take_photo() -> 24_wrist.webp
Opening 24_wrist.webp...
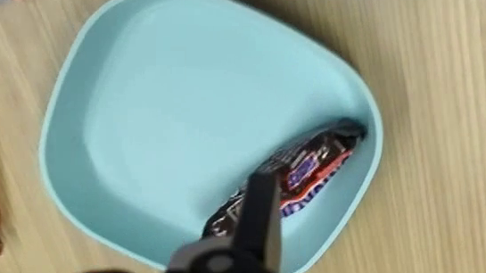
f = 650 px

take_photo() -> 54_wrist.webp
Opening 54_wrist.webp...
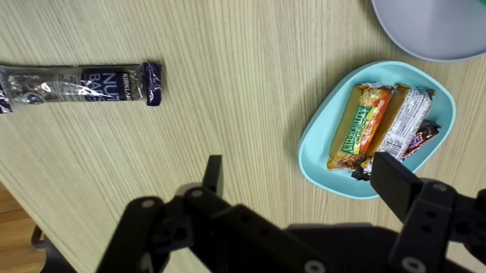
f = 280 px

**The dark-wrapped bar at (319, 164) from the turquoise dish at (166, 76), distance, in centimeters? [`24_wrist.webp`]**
Roughly 10.7 cm

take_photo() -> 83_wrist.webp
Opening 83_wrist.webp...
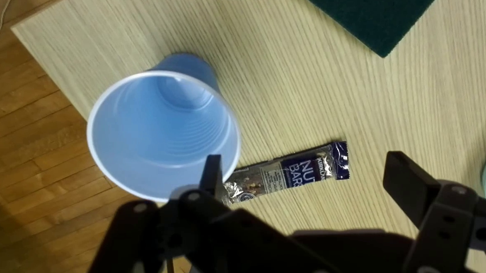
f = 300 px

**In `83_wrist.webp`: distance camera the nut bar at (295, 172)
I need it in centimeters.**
Roughly 32.7 cm

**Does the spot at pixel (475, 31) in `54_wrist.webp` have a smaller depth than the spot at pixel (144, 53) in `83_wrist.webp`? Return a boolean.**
False

